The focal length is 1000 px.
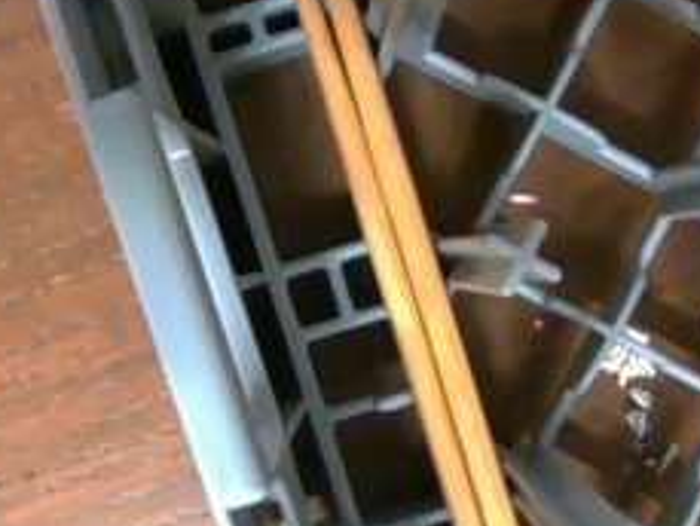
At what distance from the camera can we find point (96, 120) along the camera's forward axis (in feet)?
0.501

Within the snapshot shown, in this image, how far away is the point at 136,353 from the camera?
0.252 m

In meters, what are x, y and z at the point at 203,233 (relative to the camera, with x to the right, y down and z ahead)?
(-0.025, -0.005, 0.172)

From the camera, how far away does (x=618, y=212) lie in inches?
9.91

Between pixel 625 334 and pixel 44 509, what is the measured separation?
15.2 centimetres

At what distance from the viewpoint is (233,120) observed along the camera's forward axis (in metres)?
0.249

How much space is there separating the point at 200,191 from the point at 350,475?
9.5 centimetres

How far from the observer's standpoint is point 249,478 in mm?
153

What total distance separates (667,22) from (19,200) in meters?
0.168

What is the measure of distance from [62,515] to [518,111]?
0.152 m

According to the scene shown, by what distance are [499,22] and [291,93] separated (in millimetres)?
54

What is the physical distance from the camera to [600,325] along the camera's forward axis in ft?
0.749

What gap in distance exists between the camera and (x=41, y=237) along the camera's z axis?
0.828ft

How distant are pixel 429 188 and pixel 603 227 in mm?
45

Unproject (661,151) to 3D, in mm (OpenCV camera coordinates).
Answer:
(78, -27, 252)

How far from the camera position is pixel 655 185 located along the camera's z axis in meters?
0.234

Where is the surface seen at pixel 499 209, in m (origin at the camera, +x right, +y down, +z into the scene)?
(0.037, -0.013, 0.250)

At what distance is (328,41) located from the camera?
22.3 centimetres
